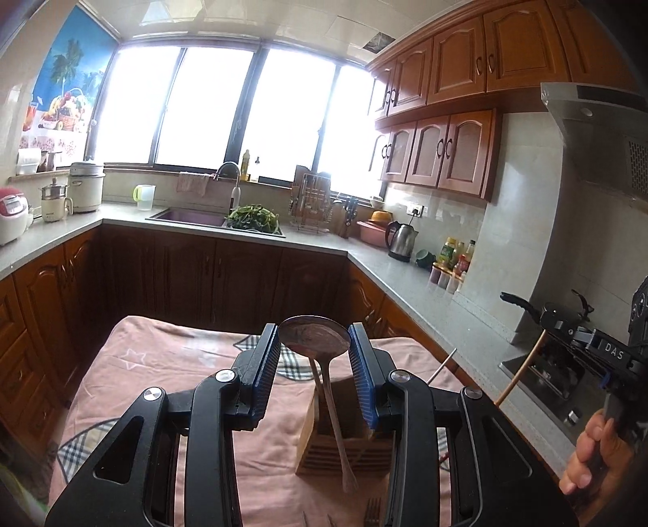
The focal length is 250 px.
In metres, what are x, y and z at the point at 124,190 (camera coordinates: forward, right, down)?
(1.426, -1.405, -0.567)

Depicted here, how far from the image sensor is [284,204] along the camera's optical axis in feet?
5.73

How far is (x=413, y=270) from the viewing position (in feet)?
4.31

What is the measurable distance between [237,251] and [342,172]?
3.915 feet

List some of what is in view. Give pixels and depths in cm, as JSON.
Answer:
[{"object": "pink tablecloth", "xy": [162, 365], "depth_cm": 38.9}, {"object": "wooden utensil holder", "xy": [324, 446], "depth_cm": 23.5}, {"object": "spoon", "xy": [314, 335], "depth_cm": 11.0}]

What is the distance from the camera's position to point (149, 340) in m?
0.43

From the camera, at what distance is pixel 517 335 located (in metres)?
0.64

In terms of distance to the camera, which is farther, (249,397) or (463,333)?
(463,333)

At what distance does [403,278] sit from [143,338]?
1045mm

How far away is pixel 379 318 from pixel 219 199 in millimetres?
1304

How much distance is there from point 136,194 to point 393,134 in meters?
1.75

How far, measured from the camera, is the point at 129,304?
1.20 meters

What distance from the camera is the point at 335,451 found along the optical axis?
24.0 cm

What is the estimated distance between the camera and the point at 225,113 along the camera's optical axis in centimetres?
161.5

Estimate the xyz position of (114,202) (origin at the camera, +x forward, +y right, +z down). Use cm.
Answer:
(137.7, -145.7, -46.8)

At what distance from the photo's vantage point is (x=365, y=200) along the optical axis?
2026 millimetres

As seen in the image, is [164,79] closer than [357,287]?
No

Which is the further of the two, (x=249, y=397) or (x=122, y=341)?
(x=122, y=341)
